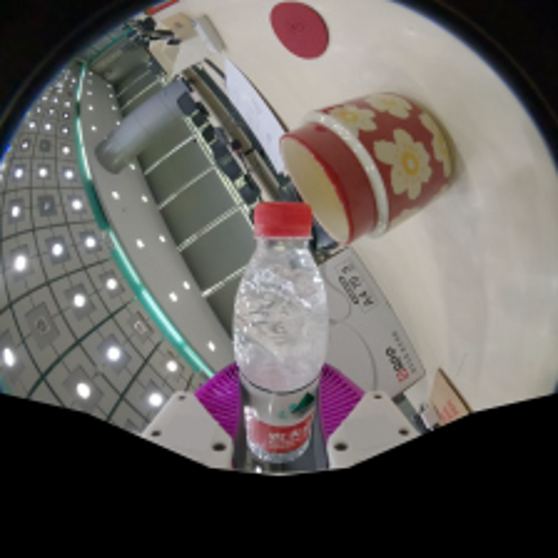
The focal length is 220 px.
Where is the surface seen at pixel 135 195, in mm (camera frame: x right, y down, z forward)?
(-3527, -2009, 4148)

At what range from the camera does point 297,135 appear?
0.299 feet

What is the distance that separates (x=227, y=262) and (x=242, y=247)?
20.77 inches

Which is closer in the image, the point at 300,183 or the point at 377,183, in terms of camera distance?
the point at 377,183

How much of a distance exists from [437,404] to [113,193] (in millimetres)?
5166

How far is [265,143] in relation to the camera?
47.0 centimetres

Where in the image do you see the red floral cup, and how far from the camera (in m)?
[374, 155], 0.078 m

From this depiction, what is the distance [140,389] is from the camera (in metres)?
1.901

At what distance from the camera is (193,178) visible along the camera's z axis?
502.6 cm

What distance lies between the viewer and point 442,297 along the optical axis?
18.7cm

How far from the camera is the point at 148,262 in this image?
3.620 metres

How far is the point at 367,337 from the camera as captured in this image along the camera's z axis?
37.0cm

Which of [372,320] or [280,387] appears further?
[372,320]

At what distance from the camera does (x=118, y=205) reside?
10.737 feet

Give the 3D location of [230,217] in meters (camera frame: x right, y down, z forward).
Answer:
(-1.236, -1.485, 5.166)

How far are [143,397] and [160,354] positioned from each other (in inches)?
34.71

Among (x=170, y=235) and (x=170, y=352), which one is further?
(x=170, y=235)

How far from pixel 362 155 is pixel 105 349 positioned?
8.977 ft

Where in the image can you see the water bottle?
(282, 320)
